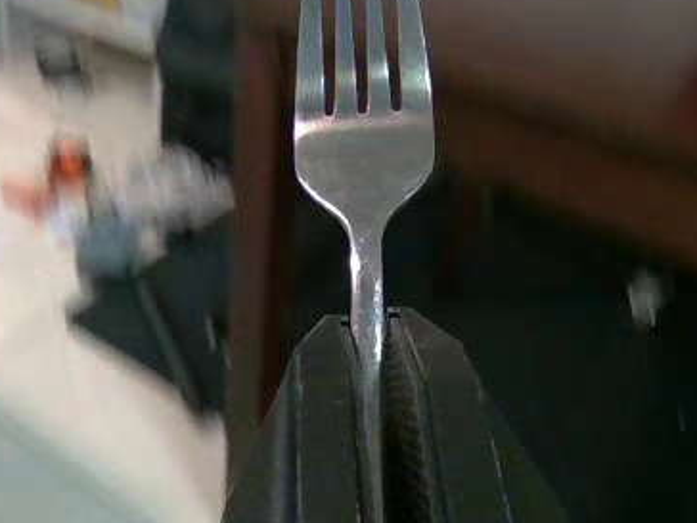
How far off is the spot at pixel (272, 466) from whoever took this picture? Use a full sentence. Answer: The camera is separated from the spot at pixel (272, 466) by 3.0 in.
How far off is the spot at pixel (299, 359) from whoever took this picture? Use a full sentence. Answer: The camera is separated from the spot at pixel (299, 359) by 3.5 in.
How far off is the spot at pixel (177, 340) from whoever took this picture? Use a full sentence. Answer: The camera is separated from the spot at pixel (177, 340) by 44.0 in.
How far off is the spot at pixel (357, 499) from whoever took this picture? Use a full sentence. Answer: The camera is separated from the spot at pixel (357, 499) by 2.8 in.
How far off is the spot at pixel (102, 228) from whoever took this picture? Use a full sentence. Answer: The camera is separated from the spot at pixel (102, 228) by 50.9 in.
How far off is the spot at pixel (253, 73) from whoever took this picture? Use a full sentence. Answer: The camera is separated from the spot at pixel (253, 73) by 22.6 in.
